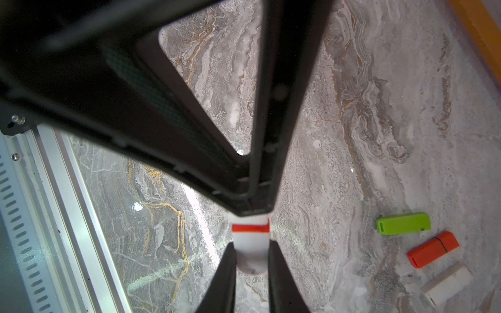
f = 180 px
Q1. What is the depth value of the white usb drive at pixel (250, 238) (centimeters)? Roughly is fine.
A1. 8 centimeters

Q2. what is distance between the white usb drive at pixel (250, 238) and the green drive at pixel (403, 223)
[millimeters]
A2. 224 millimeters

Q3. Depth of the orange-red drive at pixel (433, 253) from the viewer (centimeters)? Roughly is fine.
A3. 21 centimeters

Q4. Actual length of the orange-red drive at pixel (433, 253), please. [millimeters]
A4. 57 millimeters

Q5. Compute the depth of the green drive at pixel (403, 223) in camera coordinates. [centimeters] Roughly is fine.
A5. 21 centimeters

